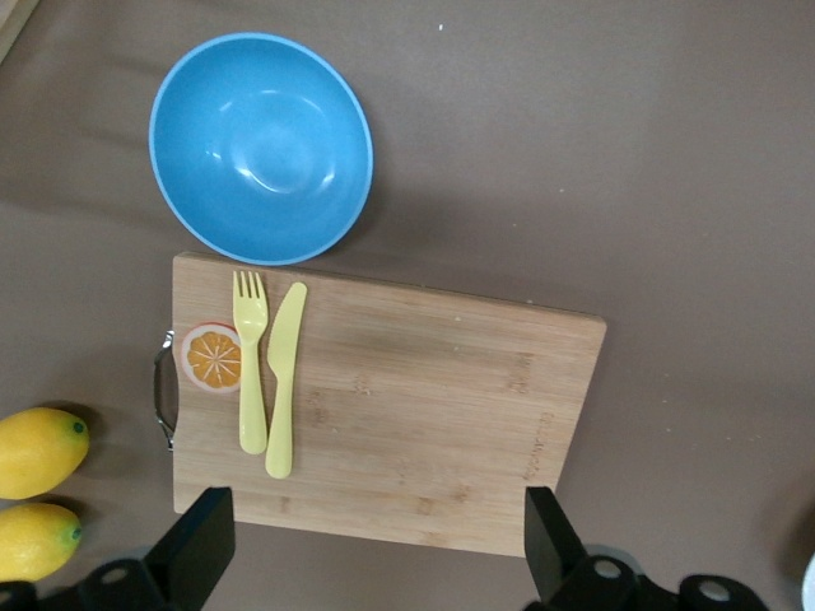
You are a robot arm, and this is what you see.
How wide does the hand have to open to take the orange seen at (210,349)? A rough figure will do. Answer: Close to 0.05 meters.
